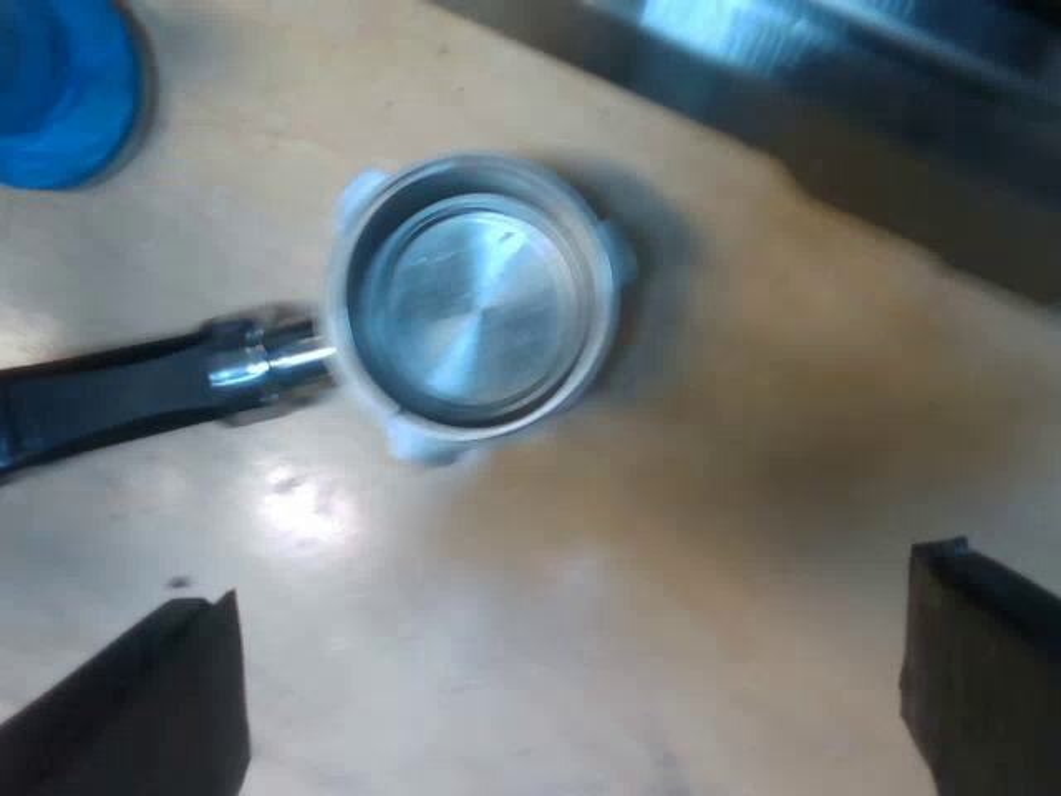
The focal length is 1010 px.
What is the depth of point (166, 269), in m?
0.25
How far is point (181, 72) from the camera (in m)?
0.25
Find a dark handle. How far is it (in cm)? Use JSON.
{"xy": [75, 405], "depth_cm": 23.2}
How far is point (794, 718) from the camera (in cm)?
24.8
